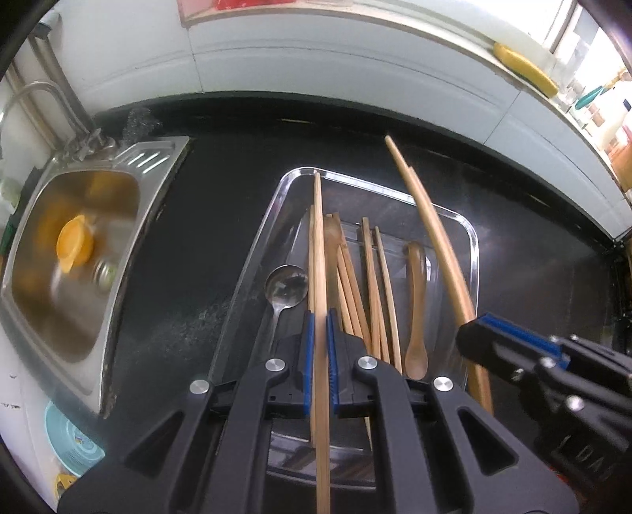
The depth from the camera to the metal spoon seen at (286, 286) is 0.206 metres.
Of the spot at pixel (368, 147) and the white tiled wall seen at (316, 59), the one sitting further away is the spot at pixel (368, 147).
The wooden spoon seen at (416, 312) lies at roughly 0.225 metres from the camera.
